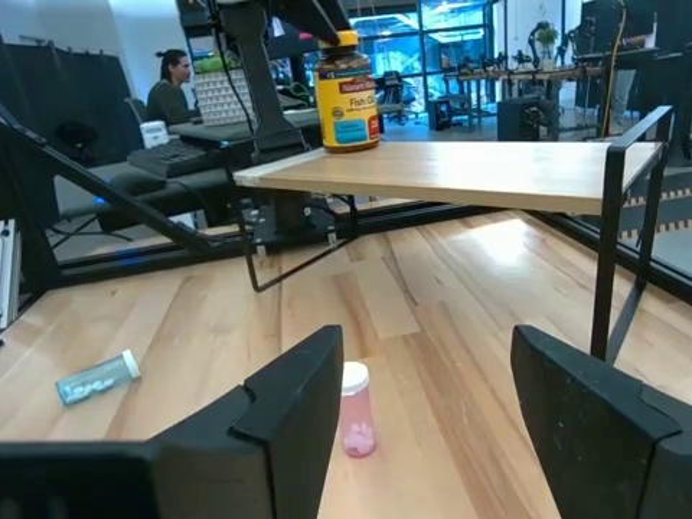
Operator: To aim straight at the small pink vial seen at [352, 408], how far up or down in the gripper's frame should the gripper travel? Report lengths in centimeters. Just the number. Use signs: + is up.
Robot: -13.6
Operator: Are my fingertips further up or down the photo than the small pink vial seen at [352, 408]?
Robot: up
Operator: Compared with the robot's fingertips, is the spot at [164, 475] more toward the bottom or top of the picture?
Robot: bottom
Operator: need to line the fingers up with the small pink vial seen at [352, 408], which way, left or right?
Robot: left
